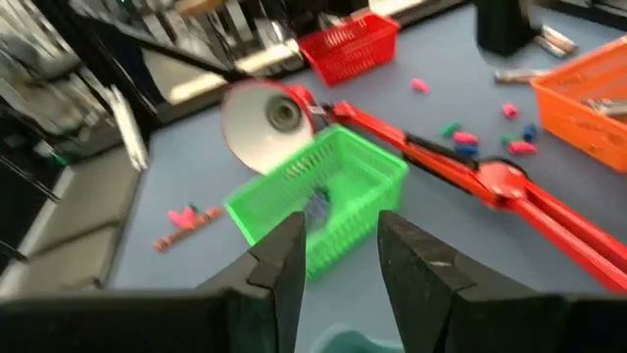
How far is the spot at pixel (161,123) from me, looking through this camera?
63.4 centimeters
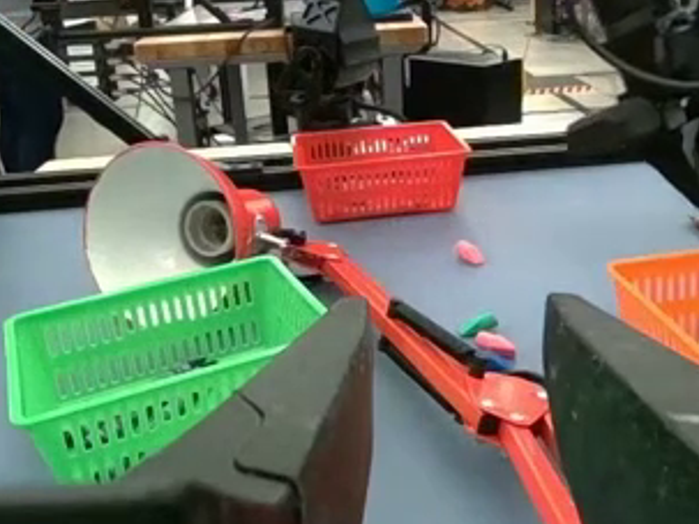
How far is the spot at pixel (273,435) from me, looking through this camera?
6.7 centimeters
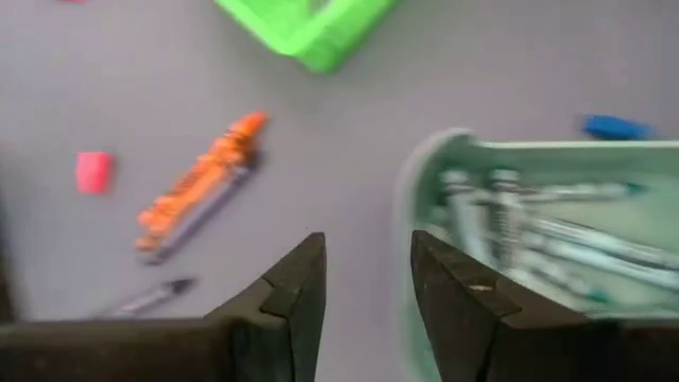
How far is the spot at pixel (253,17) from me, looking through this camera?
14.5 centimeters
